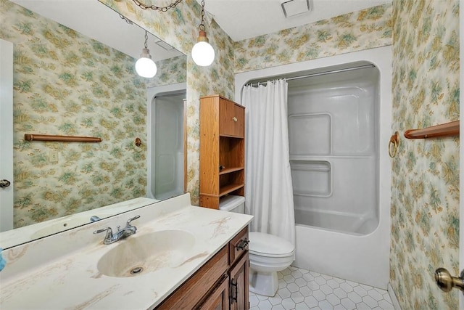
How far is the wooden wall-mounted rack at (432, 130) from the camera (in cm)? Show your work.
Endpoints: (404, 135), (459, 127)
True span ≈ 21.6 cm
Apparent span = √((459 - 404)² + (135 - 127)²) = 56 px
Focal length ≈ 200 px
Depth = focal length × true span / apparent span = 200 × 21.6 / 56 = 77.1 cm
